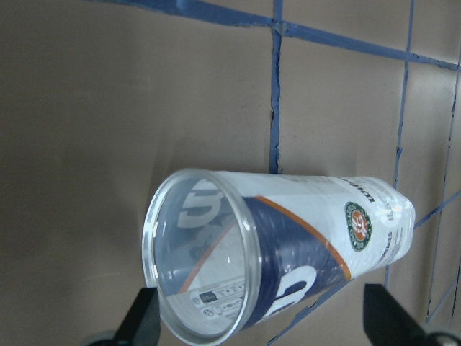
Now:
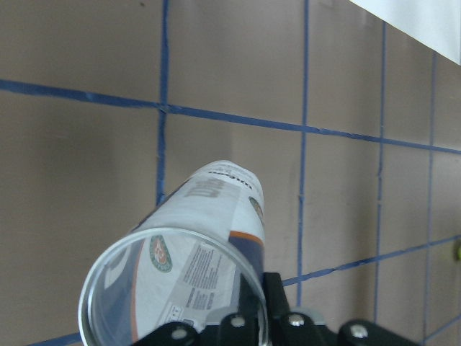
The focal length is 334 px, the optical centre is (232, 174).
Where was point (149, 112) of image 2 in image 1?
[260, 35]
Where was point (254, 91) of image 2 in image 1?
[370, 1]
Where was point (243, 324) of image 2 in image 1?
on the gripper
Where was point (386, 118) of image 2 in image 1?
out of view
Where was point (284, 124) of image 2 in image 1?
[392, 50]
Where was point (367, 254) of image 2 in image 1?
[436, 203]
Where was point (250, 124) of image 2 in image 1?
[364, 51]
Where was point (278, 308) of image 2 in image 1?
on the gripper
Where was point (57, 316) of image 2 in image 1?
out of view
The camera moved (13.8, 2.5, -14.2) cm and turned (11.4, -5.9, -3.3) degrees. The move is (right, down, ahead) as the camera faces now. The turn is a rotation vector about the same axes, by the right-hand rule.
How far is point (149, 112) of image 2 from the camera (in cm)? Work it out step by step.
In image 1: (260, 35)
Lens distortion: small
With the camera's turn undone = (260, 35) rotated by (-11.4, 5.9, 3.3) degrees = (298, 109)
Disparity in x = 298 - 149 = 149 px
Pixels from centre = 298 - 232 = 66 px
Depth = (focal length · move right - pixels from centre · move ahead) / disparity = (334 · 13.8 - 66 · (-14.2)) / 149 = (4609.2 - (-937.2)) / 149 = 5546.4 / 149 = 37.2 cm
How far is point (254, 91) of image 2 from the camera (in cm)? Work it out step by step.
In image 1: (370, 1)
Lens distortion: small
With the camera's turn undone = (370, 1) rotated by (-11.4, 5.9, 3.3) degrees = (407, 81)
Disparity in x = 407 - 254 = 153 px
Pixels from centre = 407 - 232 = 175 px
Depth = (focal length · move right - pixels from centre · move ahead) / disparity = (334 · 13.8 - 175 · (-14.2)) / 153 = (4609.2 - (-2485)) / 153 = 7094.2 / 153 = 46.4 cm
